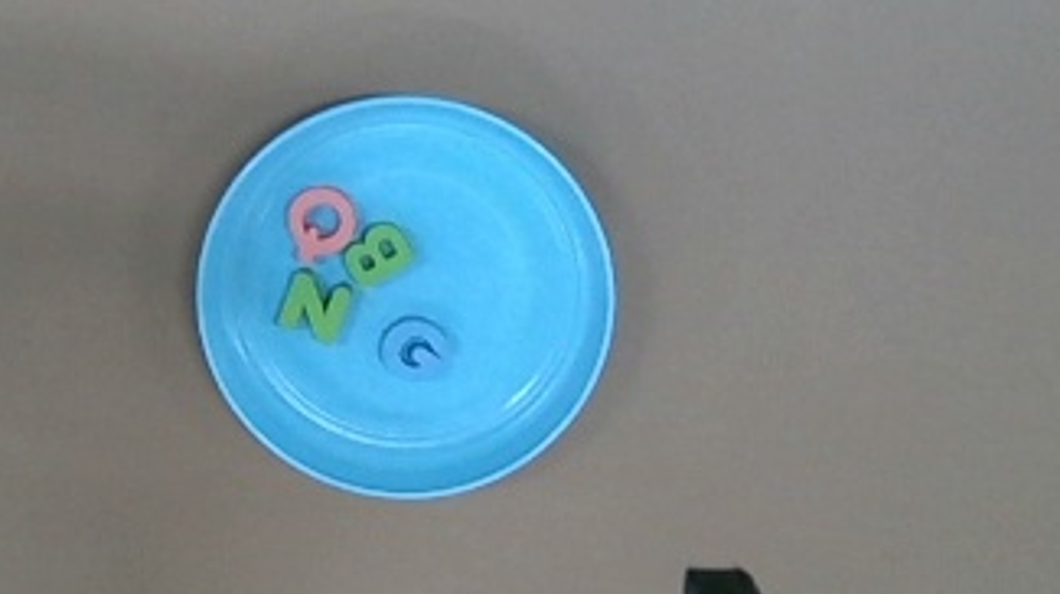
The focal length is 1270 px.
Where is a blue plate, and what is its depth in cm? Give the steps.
Position in the image: (503, 393)
Endpoints: (197, 297), (614, 297)
Apparent size = 614 - 197 = 417 px
Real size ≈ 19.9 cm
Depth = focal length * real size / apparent size = 1270 * 19.9 / 417 = 60.6 cm
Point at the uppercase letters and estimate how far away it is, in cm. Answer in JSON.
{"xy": [324, 305], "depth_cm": 61.4}
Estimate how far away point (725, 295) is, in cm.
61.9
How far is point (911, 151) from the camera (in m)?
0.603
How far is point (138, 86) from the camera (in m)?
0.611
